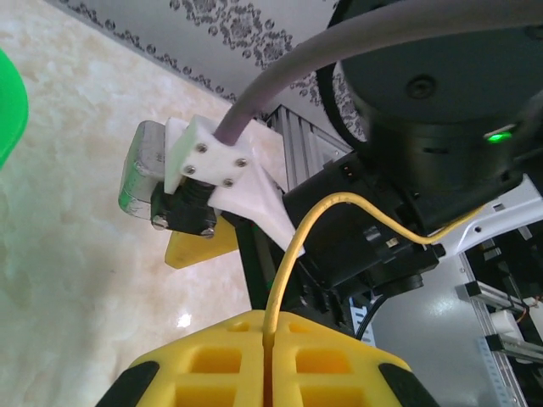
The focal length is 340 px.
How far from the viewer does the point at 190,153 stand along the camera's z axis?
11.2cm

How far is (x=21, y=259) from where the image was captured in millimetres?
235

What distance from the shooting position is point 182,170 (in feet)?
0.38

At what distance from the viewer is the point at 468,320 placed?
66.1 centimetres

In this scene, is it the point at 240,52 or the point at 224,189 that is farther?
the point at 240,52

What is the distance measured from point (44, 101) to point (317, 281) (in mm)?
301

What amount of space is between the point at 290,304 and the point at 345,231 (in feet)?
0.14

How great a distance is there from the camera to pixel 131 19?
45.6 cm

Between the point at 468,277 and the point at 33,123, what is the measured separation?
2.774 ft

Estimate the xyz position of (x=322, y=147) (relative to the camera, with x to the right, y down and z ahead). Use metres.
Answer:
(0.104, -0.106, 0.608)

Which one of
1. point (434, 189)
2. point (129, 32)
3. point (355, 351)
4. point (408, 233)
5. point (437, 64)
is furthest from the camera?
point (129, 32)

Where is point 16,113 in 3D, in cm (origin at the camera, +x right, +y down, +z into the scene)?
(-13.8, -5.2, 18.3)

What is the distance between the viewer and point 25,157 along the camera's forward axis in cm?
27.1

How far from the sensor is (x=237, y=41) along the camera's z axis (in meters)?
0.49

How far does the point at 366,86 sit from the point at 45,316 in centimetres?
25.0

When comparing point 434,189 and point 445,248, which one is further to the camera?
point 445,248

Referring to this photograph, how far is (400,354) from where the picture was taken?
46.5cm

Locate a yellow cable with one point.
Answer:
(293, 246)
